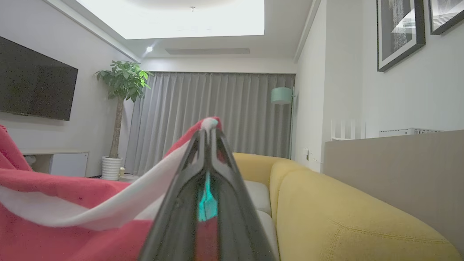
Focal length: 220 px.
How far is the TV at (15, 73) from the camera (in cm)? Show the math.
Physical span: about 73.1 cm
Edge pixels: (9, 112), (20, 45)
Apparent span = sqrt((20 - 9)^2 + (112 - 45)^2) = 68 px
Depth = focal length * physical span / apparent span = 220 * 73.1 / 68 = 236.5 cm
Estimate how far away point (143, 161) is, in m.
4.30
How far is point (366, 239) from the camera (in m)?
0.44
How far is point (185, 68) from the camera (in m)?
4.32
